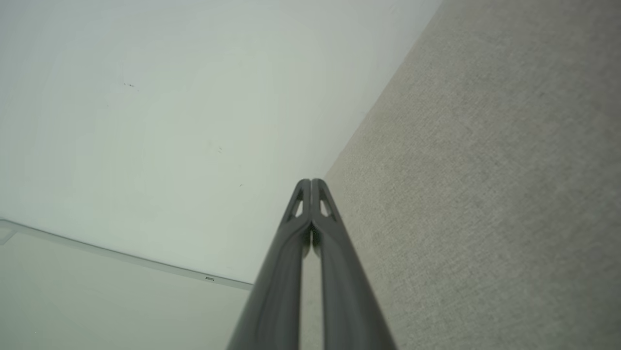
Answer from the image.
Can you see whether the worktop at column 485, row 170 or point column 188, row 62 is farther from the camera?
Point column 188, row 62.
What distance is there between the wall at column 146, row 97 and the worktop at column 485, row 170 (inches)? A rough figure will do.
Around 28 in.
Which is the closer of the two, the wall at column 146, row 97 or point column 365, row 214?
Point column 365, row 214.
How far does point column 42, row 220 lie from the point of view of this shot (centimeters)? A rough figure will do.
Around 84 cm.
